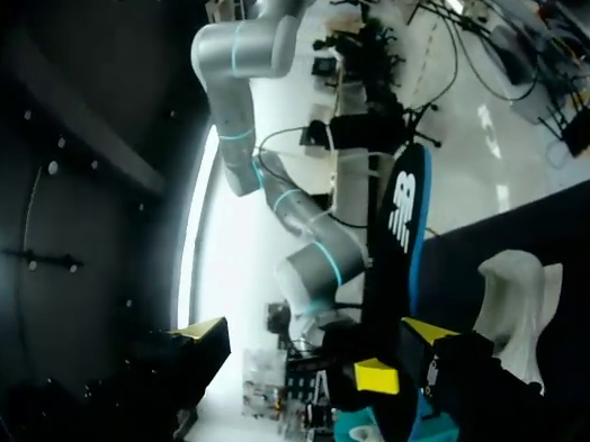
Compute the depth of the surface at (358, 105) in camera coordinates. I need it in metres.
About 3.2 m from the camera.
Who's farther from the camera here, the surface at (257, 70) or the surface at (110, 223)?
The more distant is the surface at (110, 223).
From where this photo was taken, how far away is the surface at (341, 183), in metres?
3.3 m, roughly.
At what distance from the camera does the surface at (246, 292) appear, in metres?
Approximately 3.0 m.
